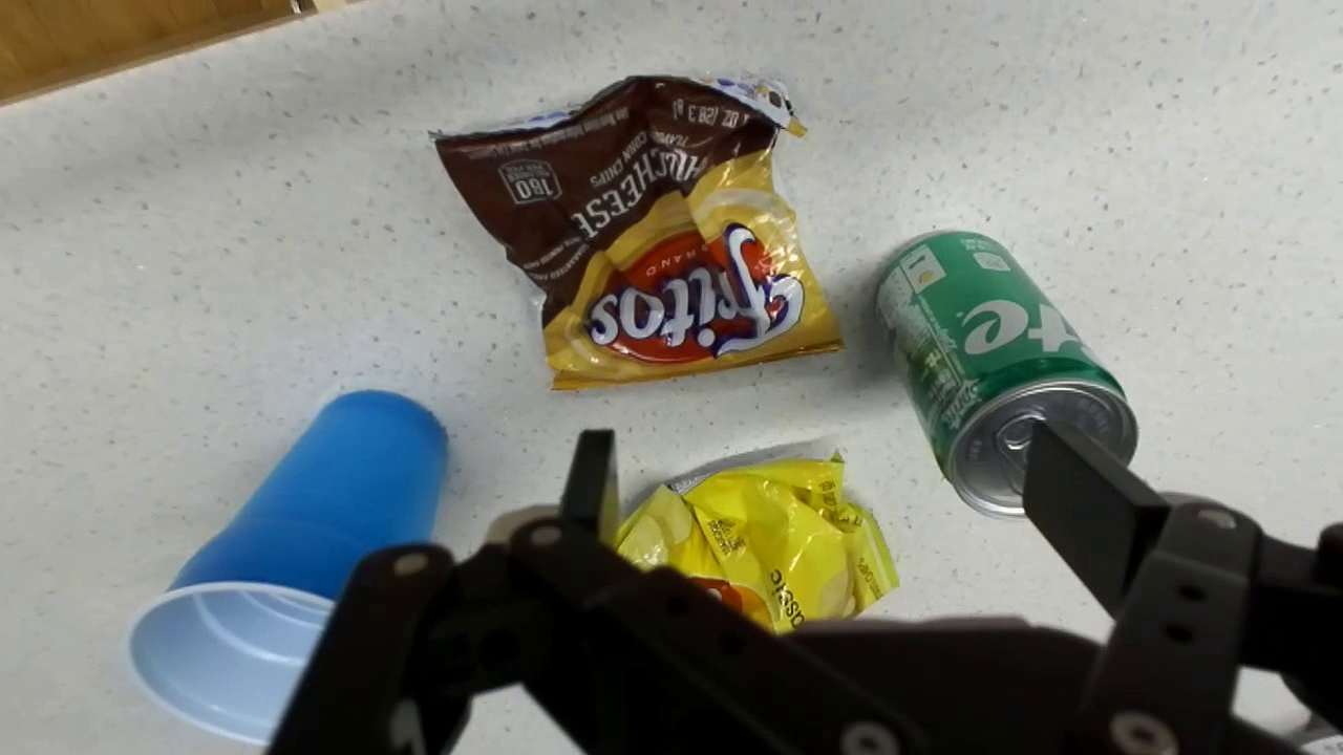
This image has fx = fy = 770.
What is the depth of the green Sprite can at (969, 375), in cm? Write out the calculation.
Physical size ~ 5.3 cm
Edges: (912, 404), (1071, 327)
Size in pixels = sqrt((1071 - 912)**2 + (404 - 327)**2) = 177 px
Depth = focal length * physical size / size in pixels = 770 * 5.3 / 177 = 23.1 cm
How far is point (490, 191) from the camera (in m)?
0.249
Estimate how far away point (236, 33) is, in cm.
25.2
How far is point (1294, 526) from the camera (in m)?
0.402
